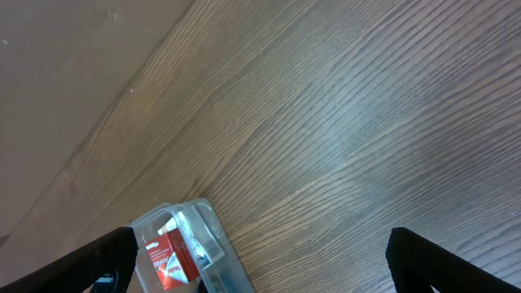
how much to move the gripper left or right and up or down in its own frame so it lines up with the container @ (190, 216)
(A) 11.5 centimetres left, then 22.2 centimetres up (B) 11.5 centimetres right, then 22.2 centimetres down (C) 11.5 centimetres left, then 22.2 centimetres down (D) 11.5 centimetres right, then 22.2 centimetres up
(C) 11.5 centimetres left, then 22.2 centimetres down

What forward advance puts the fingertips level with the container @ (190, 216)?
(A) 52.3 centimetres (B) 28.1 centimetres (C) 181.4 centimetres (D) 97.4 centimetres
(B) 28.1 centimetres

